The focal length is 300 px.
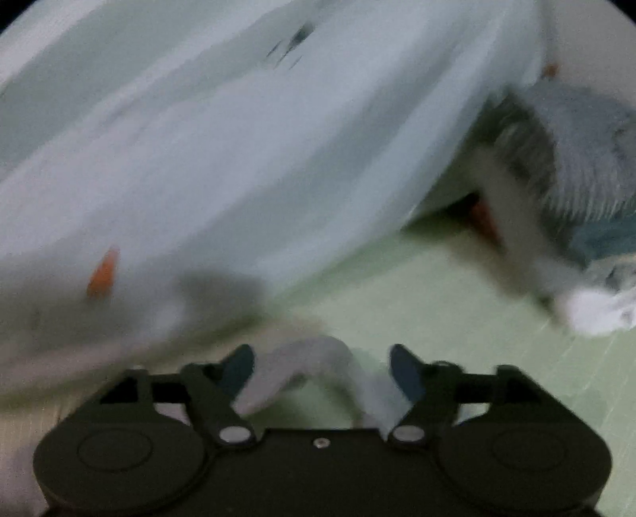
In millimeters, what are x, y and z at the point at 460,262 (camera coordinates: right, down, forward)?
(191, -19, 377)

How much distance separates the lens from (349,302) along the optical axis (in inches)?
14.07

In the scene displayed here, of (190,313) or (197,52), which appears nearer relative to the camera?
(197,52)

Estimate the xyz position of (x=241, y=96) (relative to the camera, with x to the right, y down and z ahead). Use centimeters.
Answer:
(-6.4, -14.3, 19.8)

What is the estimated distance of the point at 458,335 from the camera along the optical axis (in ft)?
0.950

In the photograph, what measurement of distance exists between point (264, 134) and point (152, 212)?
0.374 ft

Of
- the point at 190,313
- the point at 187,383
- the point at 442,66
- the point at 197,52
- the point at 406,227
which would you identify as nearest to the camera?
the point at 187,383

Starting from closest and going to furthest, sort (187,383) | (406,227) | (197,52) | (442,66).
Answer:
(187,383), (197,52), (442,66), (406,227)

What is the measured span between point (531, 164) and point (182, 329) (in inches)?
16.67

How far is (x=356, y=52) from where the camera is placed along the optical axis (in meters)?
0.205

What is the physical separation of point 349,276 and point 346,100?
229 mm

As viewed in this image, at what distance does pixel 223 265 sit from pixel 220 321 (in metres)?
0.084

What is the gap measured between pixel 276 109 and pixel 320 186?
95mm

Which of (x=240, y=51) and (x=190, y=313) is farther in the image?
(x=190, y=313)

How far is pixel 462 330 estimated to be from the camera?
293 mm

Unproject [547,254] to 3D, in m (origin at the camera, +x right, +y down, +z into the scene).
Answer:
(0.252, -0.025, 0.258)

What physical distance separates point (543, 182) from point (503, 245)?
4.49 inches

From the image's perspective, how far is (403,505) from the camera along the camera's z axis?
0.120 ft

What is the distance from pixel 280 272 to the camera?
33.8 cm

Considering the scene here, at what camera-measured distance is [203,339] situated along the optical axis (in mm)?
342

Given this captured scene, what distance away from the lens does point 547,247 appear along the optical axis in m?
0.259

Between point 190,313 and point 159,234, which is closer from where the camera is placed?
point 159,234

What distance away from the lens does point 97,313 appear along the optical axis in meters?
0.244
